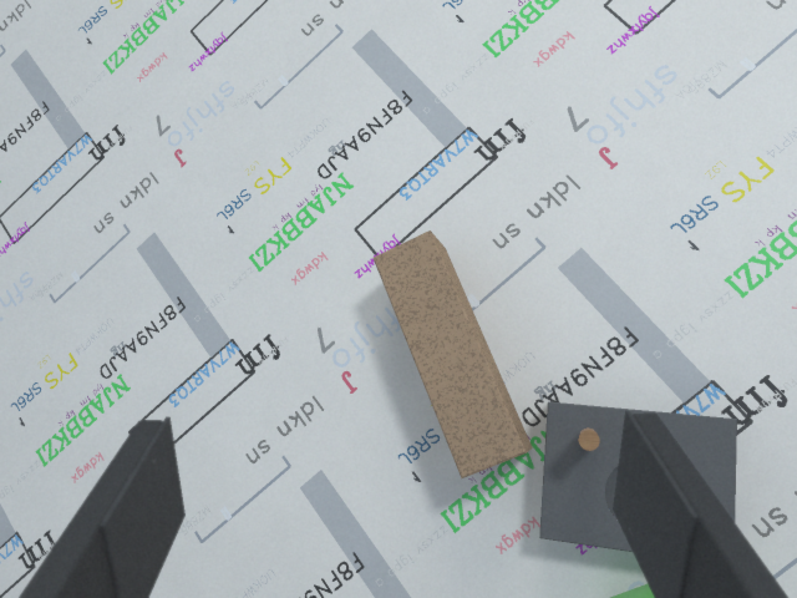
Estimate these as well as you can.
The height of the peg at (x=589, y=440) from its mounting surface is 1.0 inches.
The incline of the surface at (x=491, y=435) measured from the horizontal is 0 deg.
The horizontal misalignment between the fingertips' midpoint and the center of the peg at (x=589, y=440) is 1.2 inches.
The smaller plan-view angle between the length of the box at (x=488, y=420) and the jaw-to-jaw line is 69 deg.
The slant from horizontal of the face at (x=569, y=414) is 0 deg.
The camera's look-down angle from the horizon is 72 deg.
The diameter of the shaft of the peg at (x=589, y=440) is 0.3 inches.
